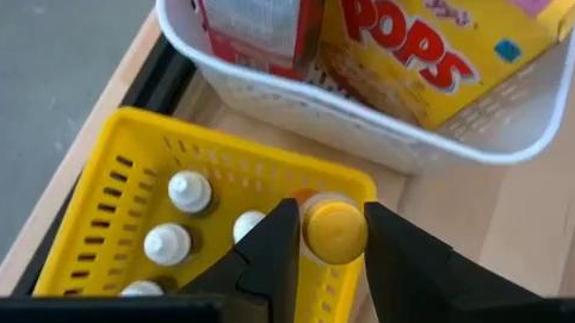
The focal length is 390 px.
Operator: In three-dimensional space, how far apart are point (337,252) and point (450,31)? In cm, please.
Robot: 7.8 centimetres
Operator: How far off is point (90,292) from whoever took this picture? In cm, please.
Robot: 17.0 centimetres
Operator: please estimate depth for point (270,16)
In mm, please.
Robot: 128 millimetres
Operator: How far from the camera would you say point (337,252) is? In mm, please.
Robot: 96 millimetres
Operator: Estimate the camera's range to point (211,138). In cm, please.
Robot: 15.9 centimetres
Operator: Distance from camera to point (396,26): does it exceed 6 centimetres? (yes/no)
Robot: Yes
